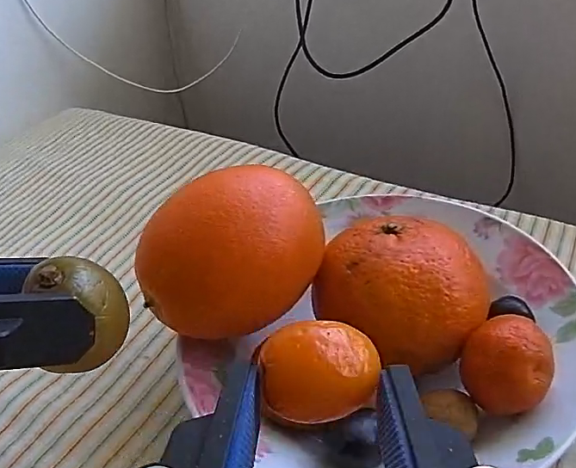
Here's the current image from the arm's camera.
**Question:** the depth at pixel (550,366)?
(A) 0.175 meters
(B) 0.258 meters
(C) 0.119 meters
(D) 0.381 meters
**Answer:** (A) 0.175 meters

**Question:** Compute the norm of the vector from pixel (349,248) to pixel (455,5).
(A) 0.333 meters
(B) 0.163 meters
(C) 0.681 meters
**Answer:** (A) 0.333 meters

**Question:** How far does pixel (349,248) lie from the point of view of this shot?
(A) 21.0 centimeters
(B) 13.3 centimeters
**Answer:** (A) 21.0 centimeters

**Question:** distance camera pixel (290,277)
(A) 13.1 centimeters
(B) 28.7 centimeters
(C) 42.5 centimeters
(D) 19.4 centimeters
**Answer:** (D) 19.4 centimeters

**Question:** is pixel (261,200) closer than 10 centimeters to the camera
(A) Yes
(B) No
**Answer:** (B) No

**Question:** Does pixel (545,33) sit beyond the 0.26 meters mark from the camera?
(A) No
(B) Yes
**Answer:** (B) Yes

